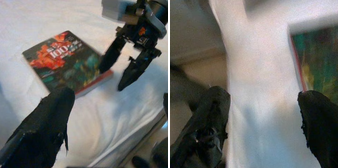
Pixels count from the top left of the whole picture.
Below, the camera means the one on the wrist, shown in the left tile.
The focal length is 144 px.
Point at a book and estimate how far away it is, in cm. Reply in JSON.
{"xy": [66, 63], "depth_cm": 34.3}
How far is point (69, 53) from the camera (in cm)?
36.4
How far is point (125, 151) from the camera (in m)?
0.385
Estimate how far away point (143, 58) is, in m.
0.227
